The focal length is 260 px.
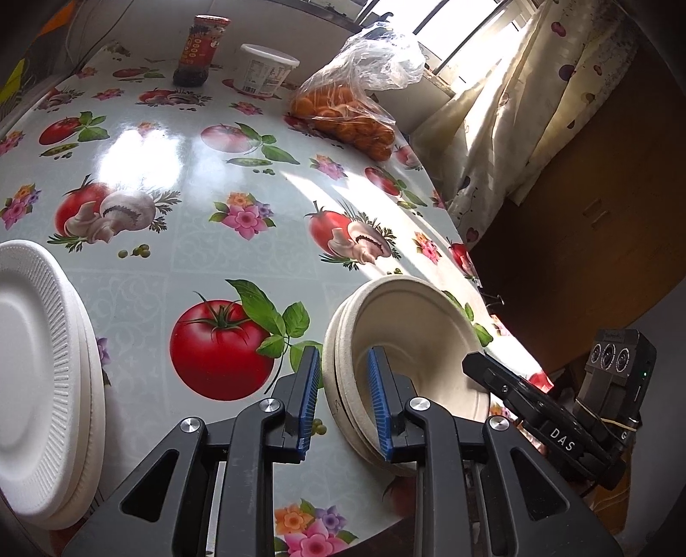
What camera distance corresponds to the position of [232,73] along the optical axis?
397 millimetres

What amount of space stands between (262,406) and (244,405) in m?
0.079

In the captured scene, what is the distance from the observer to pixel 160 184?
7.23 inches

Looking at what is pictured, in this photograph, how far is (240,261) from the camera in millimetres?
192

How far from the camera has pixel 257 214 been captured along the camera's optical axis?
226mm

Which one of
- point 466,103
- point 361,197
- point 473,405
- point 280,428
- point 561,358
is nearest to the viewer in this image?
point 280,428

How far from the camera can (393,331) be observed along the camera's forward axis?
184 millimetres

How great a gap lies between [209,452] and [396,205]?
37.9 cm

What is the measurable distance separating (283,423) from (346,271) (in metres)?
0.182

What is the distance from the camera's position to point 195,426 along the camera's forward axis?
6.3 cm

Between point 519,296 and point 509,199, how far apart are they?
0.388 m

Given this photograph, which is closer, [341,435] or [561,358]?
[341,435]

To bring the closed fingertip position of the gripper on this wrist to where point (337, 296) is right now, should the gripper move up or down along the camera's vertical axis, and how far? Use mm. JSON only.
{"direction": "up", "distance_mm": 27}

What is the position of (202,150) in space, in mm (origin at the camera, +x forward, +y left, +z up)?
(231, 152, 150)

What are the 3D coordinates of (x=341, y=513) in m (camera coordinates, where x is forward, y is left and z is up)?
(0.124, 0.000, -0.146)

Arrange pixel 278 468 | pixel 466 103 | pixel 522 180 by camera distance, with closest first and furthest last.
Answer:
1. pixel 278 468
2. pixel 466 103
3. pixel 522 180

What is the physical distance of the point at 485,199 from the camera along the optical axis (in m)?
0.597

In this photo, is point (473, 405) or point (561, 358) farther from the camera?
point (561, 358)

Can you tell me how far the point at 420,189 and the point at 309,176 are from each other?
257 millimetres

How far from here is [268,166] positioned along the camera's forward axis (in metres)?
0.273

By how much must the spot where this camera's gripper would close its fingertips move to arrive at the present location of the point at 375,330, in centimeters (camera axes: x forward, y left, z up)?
(4.6, -2.4, 0.6)

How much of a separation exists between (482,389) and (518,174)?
2.108 feet

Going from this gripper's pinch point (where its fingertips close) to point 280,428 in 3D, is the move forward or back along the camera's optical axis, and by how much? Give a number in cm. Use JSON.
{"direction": "back", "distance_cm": 5.8}

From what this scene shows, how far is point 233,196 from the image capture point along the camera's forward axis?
221 mm

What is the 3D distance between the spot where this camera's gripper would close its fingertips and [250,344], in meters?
0.068

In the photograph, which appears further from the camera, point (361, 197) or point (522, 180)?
point (522, 180)

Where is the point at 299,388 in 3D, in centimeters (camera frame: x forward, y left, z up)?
(8.9, 1.5, -3.6)
